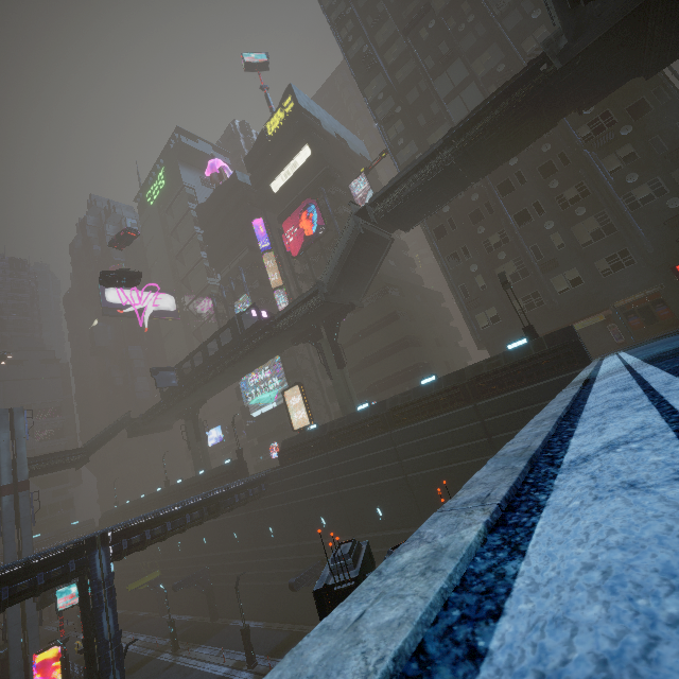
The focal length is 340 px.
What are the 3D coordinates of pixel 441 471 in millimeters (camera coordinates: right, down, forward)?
(6088, 7854, 20188)

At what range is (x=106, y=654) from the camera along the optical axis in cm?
1845

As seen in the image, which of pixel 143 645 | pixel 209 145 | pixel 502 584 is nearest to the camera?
pixel 502 584

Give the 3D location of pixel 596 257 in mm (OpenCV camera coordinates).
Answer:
(18827, -6017, 24844)

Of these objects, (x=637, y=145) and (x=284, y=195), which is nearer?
(x=637, y=145)

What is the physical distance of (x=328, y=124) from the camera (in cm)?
4831

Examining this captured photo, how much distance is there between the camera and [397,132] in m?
33.6

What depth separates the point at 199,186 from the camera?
74375 mm

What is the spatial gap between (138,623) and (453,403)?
4877cm

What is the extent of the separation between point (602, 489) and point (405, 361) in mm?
32997

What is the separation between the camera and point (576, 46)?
53.8 feet

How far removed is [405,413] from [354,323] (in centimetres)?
1672

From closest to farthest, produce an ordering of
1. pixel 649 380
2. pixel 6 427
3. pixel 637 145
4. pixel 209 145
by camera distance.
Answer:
pixel 649 380
pixel 637 145
pixel 6 427
pixel 209 145

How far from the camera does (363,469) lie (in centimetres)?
2392

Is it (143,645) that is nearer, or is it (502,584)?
(502,584)

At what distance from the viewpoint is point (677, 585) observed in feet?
1.98

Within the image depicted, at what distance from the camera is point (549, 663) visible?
1.82 feet

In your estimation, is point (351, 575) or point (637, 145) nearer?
point (351, 575)

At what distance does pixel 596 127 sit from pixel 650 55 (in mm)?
6389

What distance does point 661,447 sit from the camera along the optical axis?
1.32 metres

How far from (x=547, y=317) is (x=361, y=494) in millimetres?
19707

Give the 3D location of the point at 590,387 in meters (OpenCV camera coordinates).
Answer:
(3.51, 0.68, 4.75)

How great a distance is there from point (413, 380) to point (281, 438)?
68.2ft
